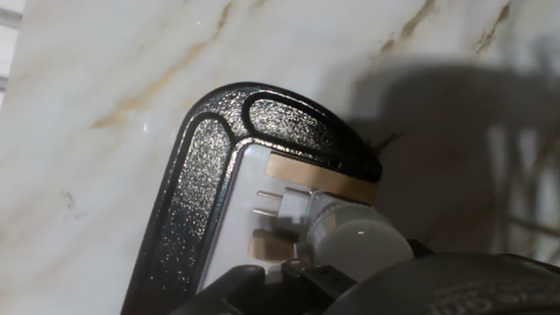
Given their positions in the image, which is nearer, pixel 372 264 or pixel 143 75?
pixel 372 264

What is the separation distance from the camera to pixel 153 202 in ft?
0.95

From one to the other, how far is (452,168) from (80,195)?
0.27 m

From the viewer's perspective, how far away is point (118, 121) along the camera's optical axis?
0.29m

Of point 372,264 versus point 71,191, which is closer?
point 372,264

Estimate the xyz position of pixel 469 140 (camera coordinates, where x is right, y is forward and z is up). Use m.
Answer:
(0.139, 0.299, 0.013)

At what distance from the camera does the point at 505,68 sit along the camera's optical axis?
299 mm

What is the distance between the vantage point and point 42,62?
284mm

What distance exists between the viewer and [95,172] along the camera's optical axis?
0.948 ft

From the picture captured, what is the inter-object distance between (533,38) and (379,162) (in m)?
0.15

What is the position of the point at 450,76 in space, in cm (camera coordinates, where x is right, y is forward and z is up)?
(12.4, 29.7, 5.9)

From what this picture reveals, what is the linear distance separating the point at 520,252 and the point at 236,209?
213 millimetres

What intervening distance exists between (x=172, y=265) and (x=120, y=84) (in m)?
0.13

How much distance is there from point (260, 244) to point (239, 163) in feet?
0.19

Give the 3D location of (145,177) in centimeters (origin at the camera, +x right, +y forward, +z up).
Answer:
(-9.4, 29.0, -1.4)

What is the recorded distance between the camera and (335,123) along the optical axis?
280 mm

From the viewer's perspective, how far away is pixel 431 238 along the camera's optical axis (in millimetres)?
301

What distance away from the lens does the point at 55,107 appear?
0.29 m

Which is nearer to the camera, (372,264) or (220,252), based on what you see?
(372,264)

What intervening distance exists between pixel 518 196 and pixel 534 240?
0.04 meters

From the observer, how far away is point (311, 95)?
29.3 centimetres
